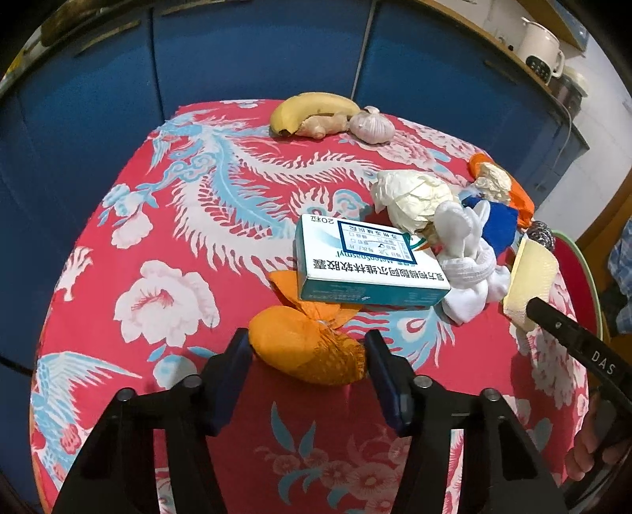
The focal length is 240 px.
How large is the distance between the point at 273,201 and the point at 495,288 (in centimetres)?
17.7

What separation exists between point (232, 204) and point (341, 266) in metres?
0.108

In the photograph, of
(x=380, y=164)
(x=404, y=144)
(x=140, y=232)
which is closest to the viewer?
(x=140, y=232)

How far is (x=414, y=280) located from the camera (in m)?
0.126

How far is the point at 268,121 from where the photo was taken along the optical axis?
0.876ft

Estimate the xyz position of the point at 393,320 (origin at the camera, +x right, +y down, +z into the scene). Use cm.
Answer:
(5.1, 3.1, 14.2)

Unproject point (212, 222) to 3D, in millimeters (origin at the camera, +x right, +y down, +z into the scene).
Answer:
(-73, -36, 168)

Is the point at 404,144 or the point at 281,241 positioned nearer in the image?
the point at 281,241

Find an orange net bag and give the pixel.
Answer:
[306, 350]

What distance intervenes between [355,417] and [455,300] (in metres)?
0.092

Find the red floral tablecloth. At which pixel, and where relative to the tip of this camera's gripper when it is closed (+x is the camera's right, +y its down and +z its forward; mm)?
(166,221), offset (-112, -73, 33)

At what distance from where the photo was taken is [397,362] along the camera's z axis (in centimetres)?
8.7

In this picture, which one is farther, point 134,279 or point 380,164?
point 380,164

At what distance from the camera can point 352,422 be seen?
0.108 metres

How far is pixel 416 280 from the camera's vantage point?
4.97 inches

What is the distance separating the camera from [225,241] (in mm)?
159

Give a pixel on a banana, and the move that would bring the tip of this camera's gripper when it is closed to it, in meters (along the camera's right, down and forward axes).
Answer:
(313,110), offset (0.003, -0.234, 0.128)

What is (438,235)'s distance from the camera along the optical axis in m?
0.142

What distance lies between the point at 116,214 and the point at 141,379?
148mm

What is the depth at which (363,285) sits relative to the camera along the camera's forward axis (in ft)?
0.393
